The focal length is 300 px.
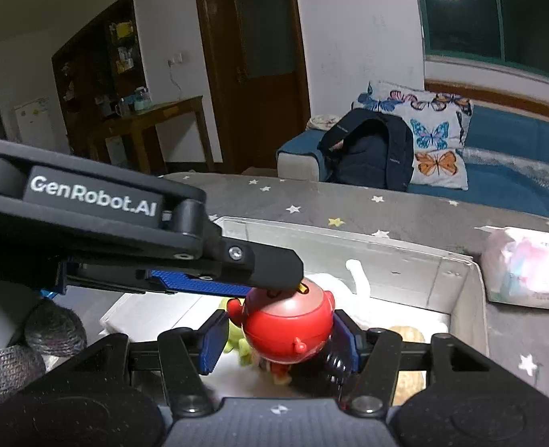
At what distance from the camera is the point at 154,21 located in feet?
7.124

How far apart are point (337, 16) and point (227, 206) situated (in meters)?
1.740

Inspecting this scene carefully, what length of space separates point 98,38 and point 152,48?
1239mm

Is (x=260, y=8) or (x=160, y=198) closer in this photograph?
(x=160, y=198)

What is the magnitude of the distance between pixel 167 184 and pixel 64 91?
5.023 m

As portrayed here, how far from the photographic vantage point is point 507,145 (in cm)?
128.3

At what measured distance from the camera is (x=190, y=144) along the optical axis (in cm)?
268.6

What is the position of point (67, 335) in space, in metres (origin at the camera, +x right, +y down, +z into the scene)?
(-0.083, 0.043, 0.092)

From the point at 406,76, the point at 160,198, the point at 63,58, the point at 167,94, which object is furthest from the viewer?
the point at 63,58

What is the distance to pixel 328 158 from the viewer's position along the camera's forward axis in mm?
1276

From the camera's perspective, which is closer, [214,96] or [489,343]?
[489,343]

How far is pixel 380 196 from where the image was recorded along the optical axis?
50.5 centimetres

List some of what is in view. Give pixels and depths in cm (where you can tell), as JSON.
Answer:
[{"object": "tan toy", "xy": [410, 336]}, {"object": "box", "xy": [476, 308], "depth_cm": 18.9}, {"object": "pink-and-white tissue pack", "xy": [532, 272], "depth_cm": 21.8}, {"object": "dark-haired doll", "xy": [315, 372], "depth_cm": 22.4}]

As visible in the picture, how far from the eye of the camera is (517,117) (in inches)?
47.22

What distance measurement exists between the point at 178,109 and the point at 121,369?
2.448 metres

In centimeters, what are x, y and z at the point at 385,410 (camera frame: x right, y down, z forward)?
(2.4, 3.9, 5.0)

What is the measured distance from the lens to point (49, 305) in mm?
92

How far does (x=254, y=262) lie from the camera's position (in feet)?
0.389
